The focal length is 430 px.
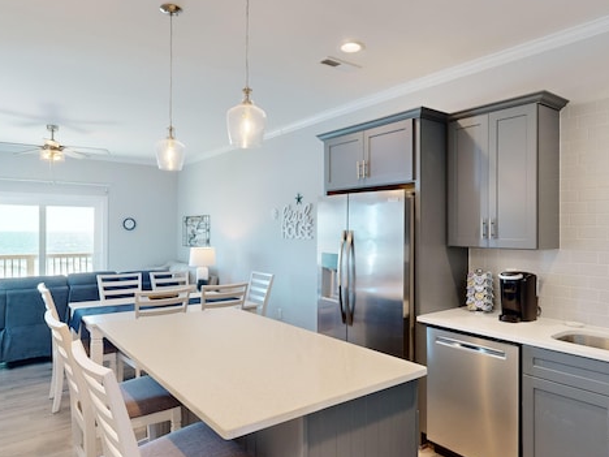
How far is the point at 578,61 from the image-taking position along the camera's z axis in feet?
8.66

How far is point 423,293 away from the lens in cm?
292

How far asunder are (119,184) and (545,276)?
6.68 meters

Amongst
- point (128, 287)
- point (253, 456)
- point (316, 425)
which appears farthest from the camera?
point (128, 287)

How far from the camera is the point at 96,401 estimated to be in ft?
4.45

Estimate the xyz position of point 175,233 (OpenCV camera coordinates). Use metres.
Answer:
(-2.43, 0.10, 8.00)

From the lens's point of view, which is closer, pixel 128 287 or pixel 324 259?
pixel 324 259

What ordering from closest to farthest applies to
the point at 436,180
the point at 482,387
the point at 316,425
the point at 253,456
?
the point at 316,425, the point at 253,456, the point at 482,387, the point at 436,180

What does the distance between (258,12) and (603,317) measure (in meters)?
2.73

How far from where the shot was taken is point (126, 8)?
7.81 feet

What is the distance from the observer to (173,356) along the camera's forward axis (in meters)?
1.80

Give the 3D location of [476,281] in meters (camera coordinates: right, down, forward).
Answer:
(1.21, 0.38, 3.06)

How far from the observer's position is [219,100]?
411 centimetres

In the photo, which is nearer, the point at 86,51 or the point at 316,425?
the point at 316,425

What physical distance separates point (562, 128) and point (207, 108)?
315cm

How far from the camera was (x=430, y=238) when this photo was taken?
2965 mm

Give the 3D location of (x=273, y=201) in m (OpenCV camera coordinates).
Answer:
(-0.38, -0.34, 5.32)

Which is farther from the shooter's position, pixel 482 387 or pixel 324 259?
pixel 324 259

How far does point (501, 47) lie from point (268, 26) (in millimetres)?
1534

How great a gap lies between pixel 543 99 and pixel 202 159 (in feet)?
18.1

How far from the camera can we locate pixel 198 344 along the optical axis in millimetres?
2006

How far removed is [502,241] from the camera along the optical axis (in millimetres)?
2752

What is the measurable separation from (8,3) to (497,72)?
10.00 feet
